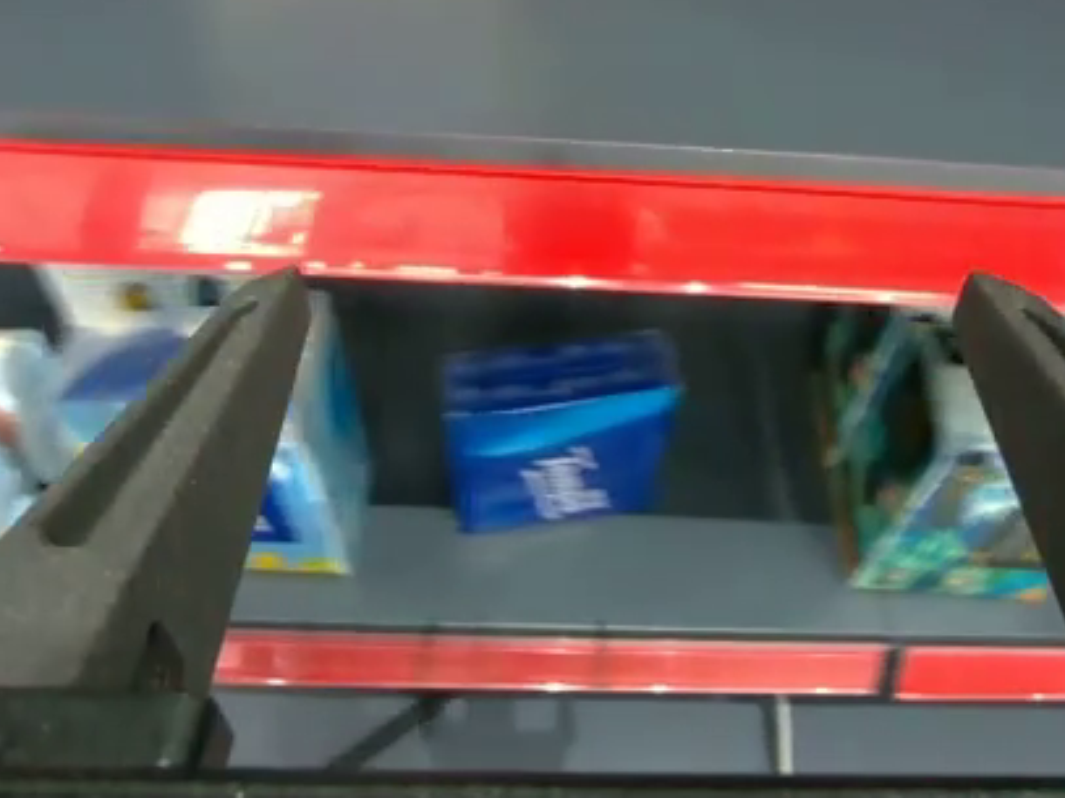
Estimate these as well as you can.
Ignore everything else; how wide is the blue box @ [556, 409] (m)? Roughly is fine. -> 0.15 m
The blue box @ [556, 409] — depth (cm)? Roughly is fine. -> 54 cm
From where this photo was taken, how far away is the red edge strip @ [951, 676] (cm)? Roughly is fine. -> 62 cm
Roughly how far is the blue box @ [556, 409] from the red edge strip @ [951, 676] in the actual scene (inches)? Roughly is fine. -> 14 in
